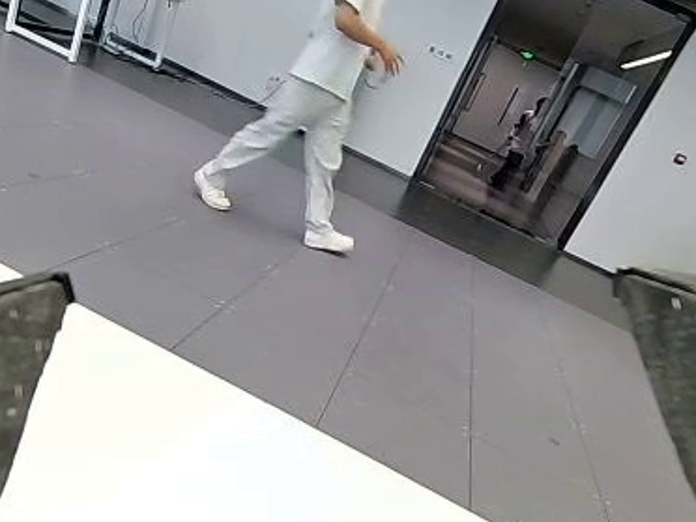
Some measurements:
depth from camera for point (174, 461)
No need to be exact. Reply in plain English.
Around 355 millimetres.

Please verify whether the lens is less than 200 millimetres from point (391, 496). Reply YES or NO.
NO

So how far away from us is point (159, 487) in this picture? No need to be exact. Reply in plain English.
Roughly 334 millimetres.

Figure out whether point (201, 513) or point (191, 420) is nearer the camera. Reply in plain English.
Going with point (201, 513).

Please give distance of point (391, 496) from point (201, 513). No need to be exact. Reply in plain English.
Best guess: 136 millimetres.

Work out how far point (0, 421) is from the camera's viewpoint. No need to be exact. Reply in plain English.
Roughly 82 millimetres from the viewpoint.

If I'm looking through this camera, how far away is point (668, 296)? No need to be exact. Reply in plain English.
Close to 79 millimetres.

Based on this photo, what's the distance between point (0, 421) and point (668, 296)? No need to be exact. Reply in plain English.
That's roughly 96 millimetres.

